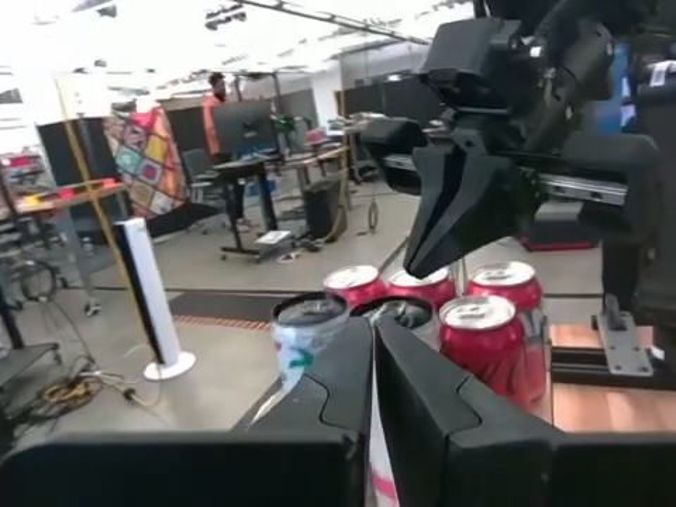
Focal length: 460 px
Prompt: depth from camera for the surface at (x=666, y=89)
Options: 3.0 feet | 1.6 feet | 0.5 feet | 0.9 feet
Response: 1.6 feet

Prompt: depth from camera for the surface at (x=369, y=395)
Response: 0.2 feet

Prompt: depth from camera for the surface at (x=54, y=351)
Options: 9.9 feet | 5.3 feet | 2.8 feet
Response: 9.9 feet

